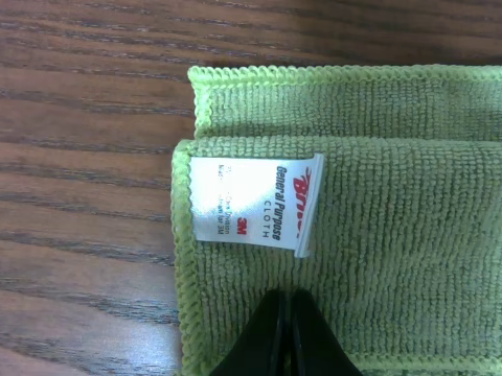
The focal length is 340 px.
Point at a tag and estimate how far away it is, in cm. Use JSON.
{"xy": [256, 204], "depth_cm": 8.5}
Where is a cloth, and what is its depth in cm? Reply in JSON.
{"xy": [450, 240], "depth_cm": 8.7}
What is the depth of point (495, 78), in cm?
9.9
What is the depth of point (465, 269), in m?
0.089
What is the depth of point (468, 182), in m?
0.084
